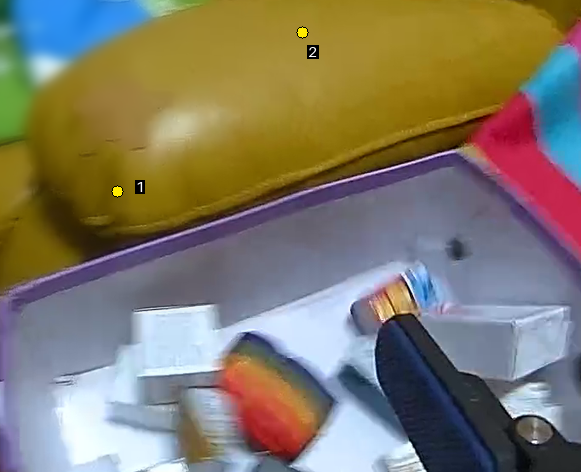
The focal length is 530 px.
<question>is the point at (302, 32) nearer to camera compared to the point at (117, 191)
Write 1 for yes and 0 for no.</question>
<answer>0</answer>
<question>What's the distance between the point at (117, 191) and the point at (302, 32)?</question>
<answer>roughly 16.6 centimeters</answer>
